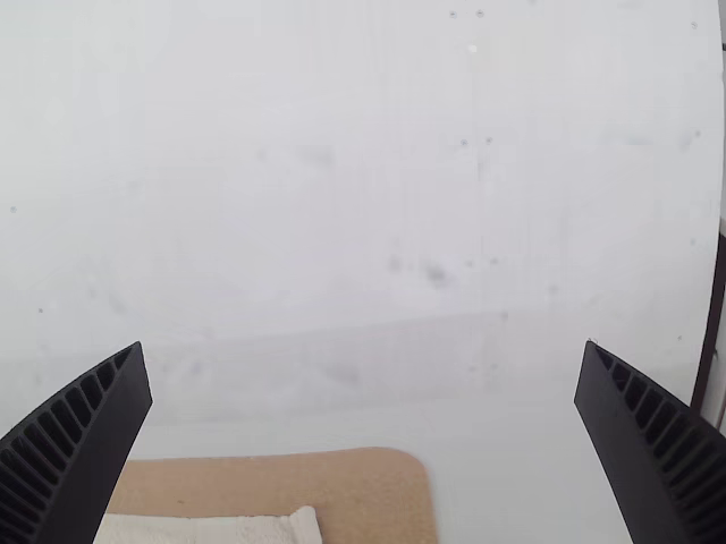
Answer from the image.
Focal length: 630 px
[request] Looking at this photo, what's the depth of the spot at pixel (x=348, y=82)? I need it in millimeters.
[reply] Approximately 660mm.
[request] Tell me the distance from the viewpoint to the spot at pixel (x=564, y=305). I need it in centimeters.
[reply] About 78.5cm.
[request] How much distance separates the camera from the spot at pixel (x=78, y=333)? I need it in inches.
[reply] 30.4in from the camera.
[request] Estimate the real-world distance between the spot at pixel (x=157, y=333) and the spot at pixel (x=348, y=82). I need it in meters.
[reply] About 0.405m, straight-line.
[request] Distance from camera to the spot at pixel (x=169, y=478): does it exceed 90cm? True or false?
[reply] false
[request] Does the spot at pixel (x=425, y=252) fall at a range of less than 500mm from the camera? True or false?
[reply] false
